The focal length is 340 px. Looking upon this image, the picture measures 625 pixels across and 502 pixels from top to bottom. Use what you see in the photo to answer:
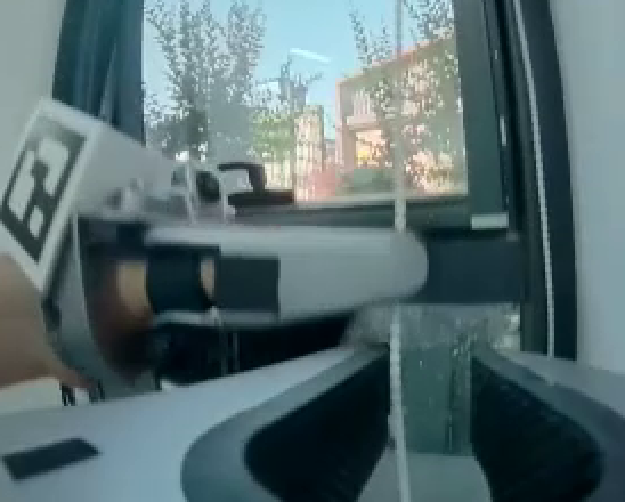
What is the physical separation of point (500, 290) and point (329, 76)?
340mm

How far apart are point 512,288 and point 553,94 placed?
0.17 m

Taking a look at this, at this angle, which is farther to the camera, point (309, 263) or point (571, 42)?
point (571, 42)

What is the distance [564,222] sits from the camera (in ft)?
0.65

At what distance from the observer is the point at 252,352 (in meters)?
0.17

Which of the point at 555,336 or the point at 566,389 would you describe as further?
the point at 555,336

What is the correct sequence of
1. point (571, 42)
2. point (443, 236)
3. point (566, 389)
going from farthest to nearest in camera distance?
point (443, 236), point (571, 42), point (566, 389)

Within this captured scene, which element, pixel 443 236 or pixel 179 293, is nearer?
pixel 179 293

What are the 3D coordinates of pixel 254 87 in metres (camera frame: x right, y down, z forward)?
(-0.096, -0.235, 0.491)

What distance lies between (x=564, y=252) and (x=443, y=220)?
0.350 ft

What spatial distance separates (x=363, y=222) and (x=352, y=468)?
0.24 m

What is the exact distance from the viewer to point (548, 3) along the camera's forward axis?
0.17 m

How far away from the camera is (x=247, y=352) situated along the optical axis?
0.549 feet

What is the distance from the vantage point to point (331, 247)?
0.12 m

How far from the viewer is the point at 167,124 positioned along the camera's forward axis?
0.61 m

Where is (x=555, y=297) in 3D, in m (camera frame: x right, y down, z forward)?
(0.171, 0.042, 0.211)

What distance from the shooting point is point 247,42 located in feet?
1.57

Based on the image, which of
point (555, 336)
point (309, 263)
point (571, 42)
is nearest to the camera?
point (309, 263)

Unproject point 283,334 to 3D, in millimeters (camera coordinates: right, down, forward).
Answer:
(-13, 36, 156)

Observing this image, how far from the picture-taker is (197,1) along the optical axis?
517mm

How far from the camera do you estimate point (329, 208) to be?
34.9cm

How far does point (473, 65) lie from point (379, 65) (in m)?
0.17

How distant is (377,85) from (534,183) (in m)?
0.26
